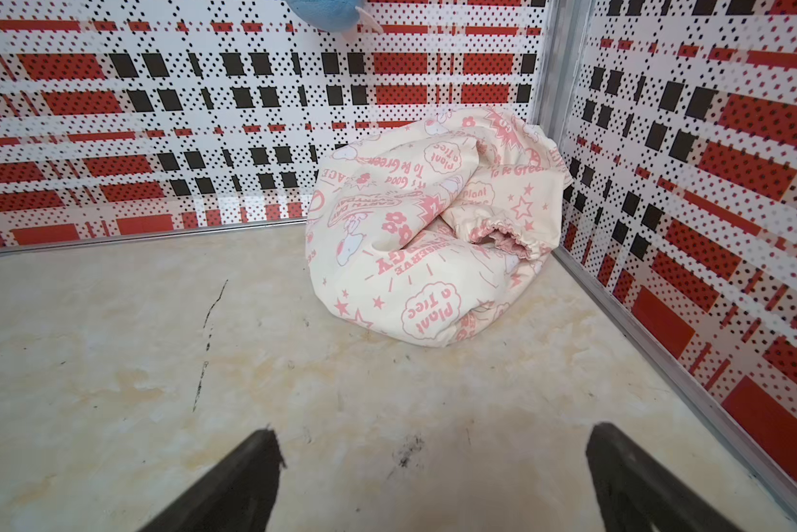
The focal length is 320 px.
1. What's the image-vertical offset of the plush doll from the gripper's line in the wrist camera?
15.4 centimeters up
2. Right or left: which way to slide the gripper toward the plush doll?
left
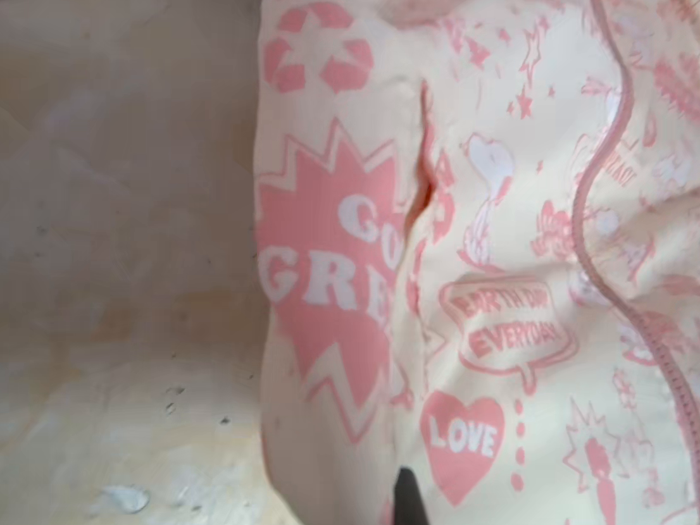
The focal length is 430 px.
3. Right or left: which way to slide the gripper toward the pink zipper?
right
